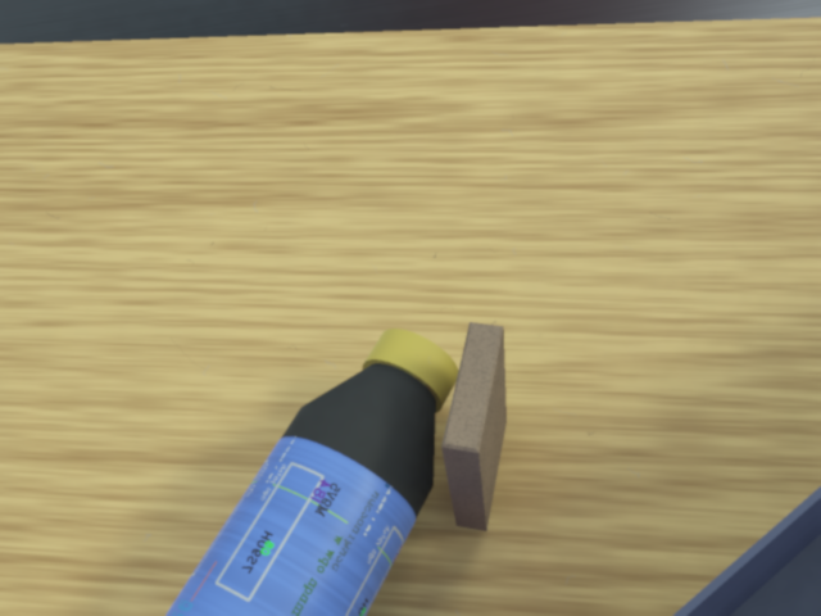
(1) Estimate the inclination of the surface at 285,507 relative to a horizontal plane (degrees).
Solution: 6
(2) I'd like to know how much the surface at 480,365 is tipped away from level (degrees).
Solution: 0
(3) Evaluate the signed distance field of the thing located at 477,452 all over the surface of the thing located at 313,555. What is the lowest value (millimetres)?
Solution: 6
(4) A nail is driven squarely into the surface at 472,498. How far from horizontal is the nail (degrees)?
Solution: 0
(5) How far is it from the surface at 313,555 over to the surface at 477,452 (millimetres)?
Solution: 52
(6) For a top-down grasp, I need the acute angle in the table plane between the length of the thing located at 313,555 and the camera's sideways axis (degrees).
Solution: 62
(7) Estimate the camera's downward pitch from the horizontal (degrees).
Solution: 55
